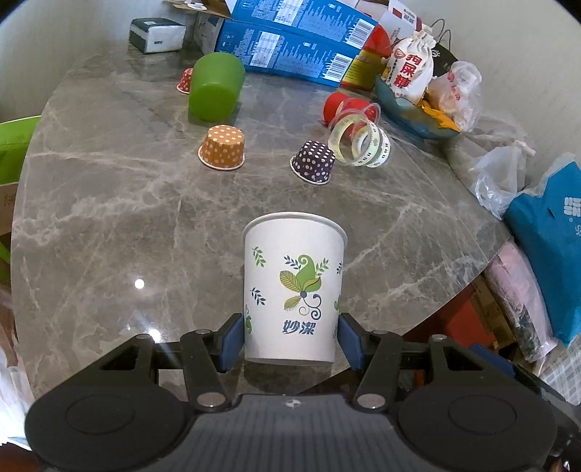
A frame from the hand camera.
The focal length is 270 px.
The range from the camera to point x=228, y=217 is 0.22 m.
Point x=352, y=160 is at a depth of 0.32 m.
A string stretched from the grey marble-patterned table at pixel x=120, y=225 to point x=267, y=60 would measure 0.44 m.
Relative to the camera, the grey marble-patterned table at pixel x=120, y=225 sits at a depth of 0.18 m.
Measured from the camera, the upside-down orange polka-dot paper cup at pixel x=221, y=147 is 0.23 m away.
